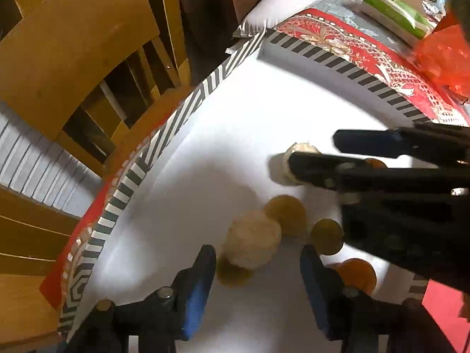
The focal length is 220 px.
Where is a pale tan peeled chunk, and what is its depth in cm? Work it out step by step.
Pixel: (253, 235)
Opposite edges: (237, 266), (266, 215)
Size in the image = sqrt((266 - 237)**2 + (266 - 215)**2) = 59 px
Real size ~ 3.4 cm
Distance from the camera = focal length * real size / size in the image = 220 * 3.4 / 59 = 12.7 cm
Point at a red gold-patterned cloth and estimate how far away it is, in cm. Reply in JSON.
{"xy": [316, 27], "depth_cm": 24.4}
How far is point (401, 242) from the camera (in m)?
0.050
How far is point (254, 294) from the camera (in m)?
0.138
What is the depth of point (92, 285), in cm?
11.5
